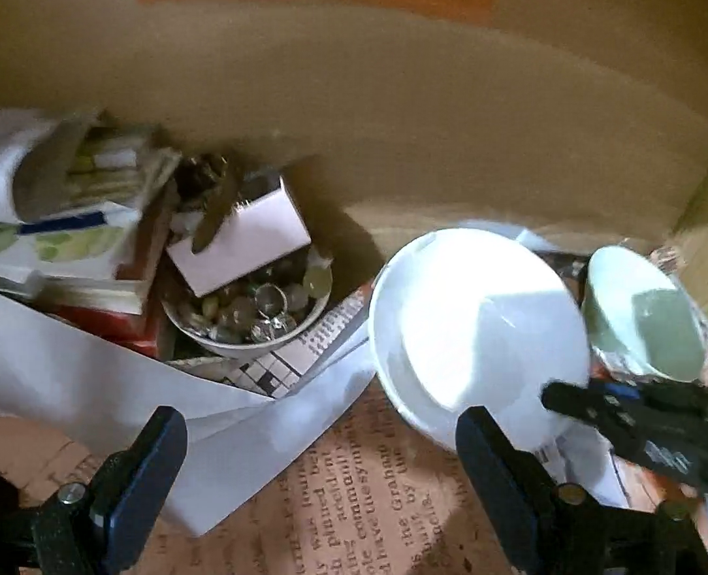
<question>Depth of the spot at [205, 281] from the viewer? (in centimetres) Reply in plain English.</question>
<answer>Around 20.8cm.</answer>
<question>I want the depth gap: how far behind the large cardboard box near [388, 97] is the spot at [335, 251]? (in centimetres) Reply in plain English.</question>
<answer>The spot at [335, 251] is 8.1cm farther back.</answer>
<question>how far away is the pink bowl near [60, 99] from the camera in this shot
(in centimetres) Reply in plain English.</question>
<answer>I can't spot any pink bowl.</answer>
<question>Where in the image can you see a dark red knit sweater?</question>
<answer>I don't see any dark red knit sweater in this image.</answer>
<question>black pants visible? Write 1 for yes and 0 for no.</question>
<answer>0</answer>
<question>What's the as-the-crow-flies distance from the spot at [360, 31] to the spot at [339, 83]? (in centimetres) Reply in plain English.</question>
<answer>It comes to 3.5cm.</answer>
